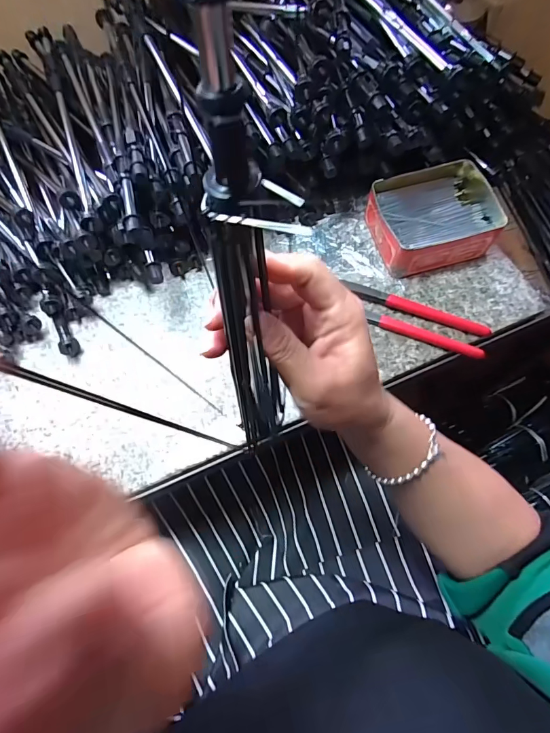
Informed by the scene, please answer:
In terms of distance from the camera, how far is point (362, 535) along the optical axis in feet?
1.545

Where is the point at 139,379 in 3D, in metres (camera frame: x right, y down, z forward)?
(-0.140, 0.014, 0.411)

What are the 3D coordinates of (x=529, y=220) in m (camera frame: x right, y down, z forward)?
(0.301, -0.173, 0.475)

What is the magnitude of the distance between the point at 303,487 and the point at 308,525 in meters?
0.046

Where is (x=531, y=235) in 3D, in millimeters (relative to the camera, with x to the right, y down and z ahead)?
(302, -155, 472)

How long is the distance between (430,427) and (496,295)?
0.762 ft

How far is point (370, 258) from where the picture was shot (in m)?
0.455

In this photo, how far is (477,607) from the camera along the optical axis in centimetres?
29.5

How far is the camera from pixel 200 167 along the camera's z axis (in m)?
0.411

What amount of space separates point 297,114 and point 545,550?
419 millimetres

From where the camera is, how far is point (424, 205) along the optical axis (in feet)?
1.482

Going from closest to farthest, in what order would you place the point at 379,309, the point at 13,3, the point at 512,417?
the point at 379,309, the point at 13,3, the point at 512,417

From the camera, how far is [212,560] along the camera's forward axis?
0.486m

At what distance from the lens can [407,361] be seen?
40.6 cm

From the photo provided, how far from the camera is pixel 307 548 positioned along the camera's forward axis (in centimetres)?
48.6

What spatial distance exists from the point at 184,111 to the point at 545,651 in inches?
20.84

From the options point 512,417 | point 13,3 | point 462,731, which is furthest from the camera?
point 512,417

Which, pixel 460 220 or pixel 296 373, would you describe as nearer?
pixel 296 373

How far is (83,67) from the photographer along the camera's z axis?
48.3 cm

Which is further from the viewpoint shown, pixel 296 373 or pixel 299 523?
pixel 299 523

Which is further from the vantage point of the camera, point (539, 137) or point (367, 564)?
point (539, 137)

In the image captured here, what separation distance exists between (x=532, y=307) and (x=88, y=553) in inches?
18.18

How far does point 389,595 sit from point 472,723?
215 mm
